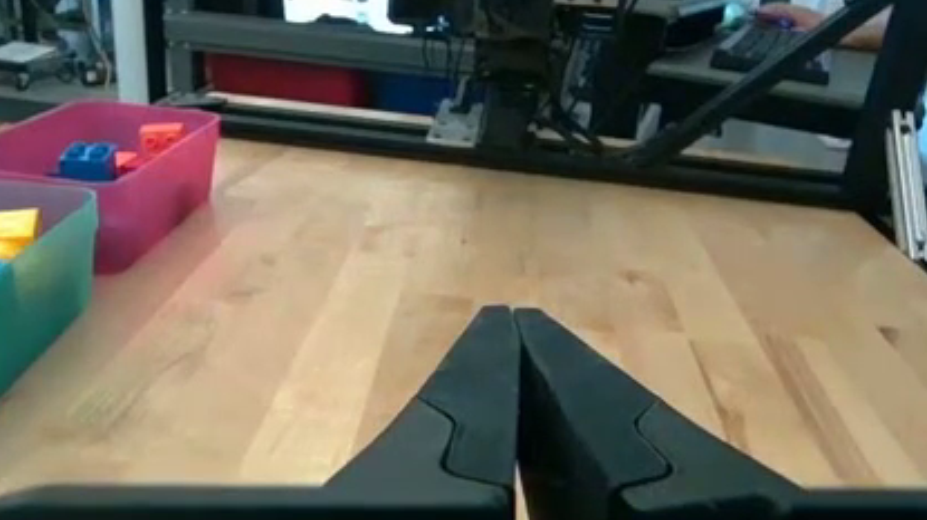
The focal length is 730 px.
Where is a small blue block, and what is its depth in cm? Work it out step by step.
Pixel: (90, 159)
Edges: (59, 161), (115, 161)
Size in the image = 115 − 59 = 56 px
Real size ≈ 3.9 cm
Distance from the camera = focal length × real size / size in the image = 730 × 3.9 / 56 = 50.8 cm
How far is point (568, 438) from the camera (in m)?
0.071
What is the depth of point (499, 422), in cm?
7.0
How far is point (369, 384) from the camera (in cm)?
37.4
